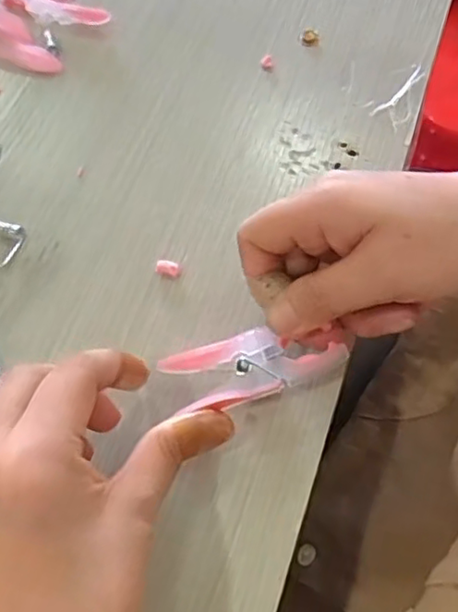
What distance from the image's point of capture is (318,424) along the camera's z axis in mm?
270

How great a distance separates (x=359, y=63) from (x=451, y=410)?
7.95 inches

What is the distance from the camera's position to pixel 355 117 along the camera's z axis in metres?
0.317

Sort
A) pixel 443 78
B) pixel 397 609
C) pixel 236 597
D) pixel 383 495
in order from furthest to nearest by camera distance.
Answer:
pixel 443 78
pixel 383 495
pixel 397 609
pixel 236 597

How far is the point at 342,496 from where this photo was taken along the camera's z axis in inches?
13.90

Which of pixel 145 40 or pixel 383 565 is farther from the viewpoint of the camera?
pixel 145 40

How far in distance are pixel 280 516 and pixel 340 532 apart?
95 millimetres

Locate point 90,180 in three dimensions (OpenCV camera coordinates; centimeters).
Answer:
(-7.4, -7.0, 33.4)

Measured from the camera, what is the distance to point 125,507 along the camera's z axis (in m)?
0.225

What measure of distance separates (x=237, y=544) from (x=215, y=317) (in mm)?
96

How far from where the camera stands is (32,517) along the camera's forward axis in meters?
0.199

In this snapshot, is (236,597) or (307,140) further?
(307,140)

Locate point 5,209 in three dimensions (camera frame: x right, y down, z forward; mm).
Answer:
(-117, -54, 335)

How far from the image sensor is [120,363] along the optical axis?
25.3 centimetres

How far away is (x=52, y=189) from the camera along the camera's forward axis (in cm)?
33.6

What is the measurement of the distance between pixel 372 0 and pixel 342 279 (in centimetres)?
21.1

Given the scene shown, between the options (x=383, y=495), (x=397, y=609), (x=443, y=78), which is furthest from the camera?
(x=443, y=78)

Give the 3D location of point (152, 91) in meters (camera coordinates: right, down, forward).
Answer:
(-0.044, -0.126, 0.348)

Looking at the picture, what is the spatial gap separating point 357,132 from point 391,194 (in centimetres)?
10.7

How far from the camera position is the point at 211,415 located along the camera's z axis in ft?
0.834

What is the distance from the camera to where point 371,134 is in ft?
1.023

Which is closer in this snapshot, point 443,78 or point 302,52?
point 302,52

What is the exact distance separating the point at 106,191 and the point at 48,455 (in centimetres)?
16.3
